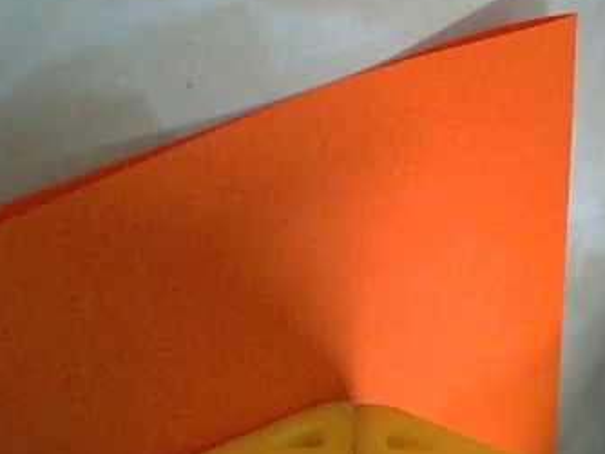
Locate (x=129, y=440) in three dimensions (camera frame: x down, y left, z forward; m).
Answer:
(0.021, 0.017, 0.074)

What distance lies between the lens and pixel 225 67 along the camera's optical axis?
6.8 centimetres

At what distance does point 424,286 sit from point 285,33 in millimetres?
40

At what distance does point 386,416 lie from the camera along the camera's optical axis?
87 millimetres

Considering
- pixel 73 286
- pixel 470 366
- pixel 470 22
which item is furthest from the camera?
pixel 470 366

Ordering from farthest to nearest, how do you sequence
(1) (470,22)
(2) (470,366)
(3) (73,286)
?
1. (2) (470,366)
2. (1) (470,22)
3. (3) (73,286)

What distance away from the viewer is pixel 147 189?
66 mm

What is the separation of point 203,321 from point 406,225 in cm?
2.8

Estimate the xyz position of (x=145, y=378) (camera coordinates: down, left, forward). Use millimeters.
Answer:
(15, 15, 73)

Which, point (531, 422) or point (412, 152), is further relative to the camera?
point (531, 422)

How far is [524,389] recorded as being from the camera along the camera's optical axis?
0.391 feet

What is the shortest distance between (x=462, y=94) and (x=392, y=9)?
0.02 meters

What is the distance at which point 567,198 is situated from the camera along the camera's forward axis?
0.355ft

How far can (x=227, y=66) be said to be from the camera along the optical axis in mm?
68

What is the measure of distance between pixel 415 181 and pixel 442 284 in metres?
0.02

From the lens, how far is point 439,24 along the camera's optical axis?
0.08 metres

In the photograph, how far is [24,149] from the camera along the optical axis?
60 millimetres

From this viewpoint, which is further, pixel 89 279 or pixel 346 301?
pixel 346 301

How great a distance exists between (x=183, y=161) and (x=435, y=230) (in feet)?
0.12

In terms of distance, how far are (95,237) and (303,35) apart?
0.03m

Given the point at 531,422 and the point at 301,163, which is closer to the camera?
the point at 301,163

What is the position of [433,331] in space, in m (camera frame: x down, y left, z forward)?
(0.014, -0.018, 0.098)

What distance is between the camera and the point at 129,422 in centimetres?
7.3
